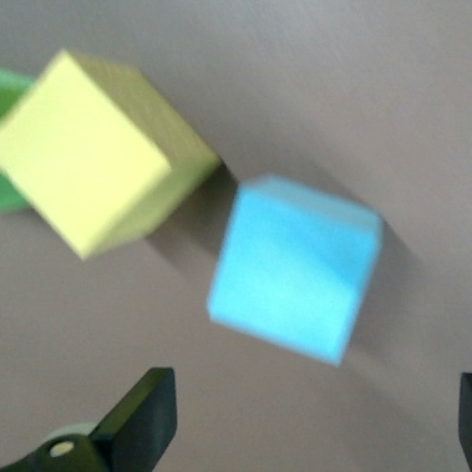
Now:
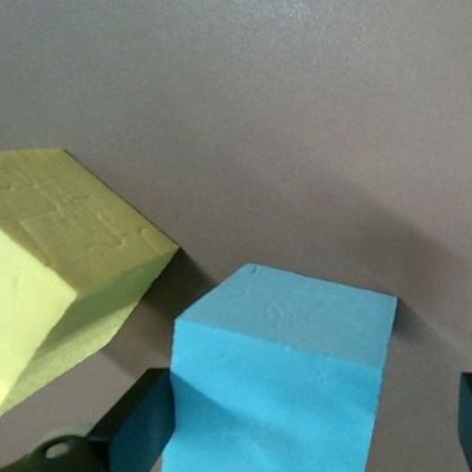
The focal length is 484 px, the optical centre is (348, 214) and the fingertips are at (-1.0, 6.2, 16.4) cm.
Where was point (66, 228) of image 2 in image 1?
[155, 124]
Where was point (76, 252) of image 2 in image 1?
[165, 140]
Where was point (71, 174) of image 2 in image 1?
[149, 90]
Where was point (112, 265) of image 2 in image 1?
[185, 156]
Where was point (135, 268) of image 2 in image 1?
[198, 163]
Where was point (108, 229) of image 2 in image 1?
[178, 133]
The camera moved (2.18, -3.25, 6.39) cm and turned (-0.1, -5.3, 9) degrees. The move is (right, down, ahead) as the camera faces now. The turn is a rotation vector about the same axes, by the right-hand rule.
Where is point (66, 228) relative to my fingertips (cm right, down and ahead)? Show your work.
Same point in image 1: (155, 124)
Lens distortion: small
With the camera's turn undone = (155, 124) rotated by (0.1, 5.3, -9) degrees = (194, 153)
Disparity in x = 194 - 66 = 128 px
Pixels from centre = 194 - 348 = -154 px
Depth = (focal length · move right - pixels from centre · move ahead) / disparity = (484 · 2.18 - (-154) · 6.39) / 128 = (1055.12 - (-984.06)) / 128 = 2039.18 / 128 = 15.9 cm
Right of the camera = (x - centre x) · depth / focal length = (66 - 348) · 15.9 / 484 = -9.3 cm
Down from the camera = (y - centre y) · depth / focal length = (228 - 214) · 15.9 / 484 = 0.5 cm
Offset = (right, down, depth) - fingertips = (-9.3, 0.5, 15.9) - (-1.0, 6.2, 16.4) = (-8.3, -5.7, -0.5) cm
Would closing now pinch that exact spot? no
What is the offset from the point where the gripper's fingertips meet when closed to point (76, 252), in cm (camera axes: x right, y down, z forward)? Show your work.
Same point in image 1: (165, 140)
Lens distortion: small
With the camera's turn undone = (165, 140) rotated by (0.1, 5.3, -9) degrees = (205, 167)
Disparity in x = 205 - 76 = 129 px
Pixels from centre = 205 - 348 = -143 px
Depth = (focal length · move right - pixels from centre · move ahead) / disparity = (484 · 2.18 - (-143) · 6.39) / 129 = (1055.12 - (-913.77)) / 129 = 1968.89 / 129 = 15.3 cm
Right of the camera = (x - centre x) · depth / focal length = (76 - 348) · 15.3 / 484 = -8.6 cm
Down from the camera = (y - centre y) · depth / focal length = (252 - 214) · 15.3 / 484 = 1.2 cm
Offset = (right, down, depth) - fingertips = (-8.6, 1.2, 15.3) - (-1.0, 6.2, 16.4) = (-7.6, -5.0, -1.1) cm
Would closing now pinch that exact spot? no
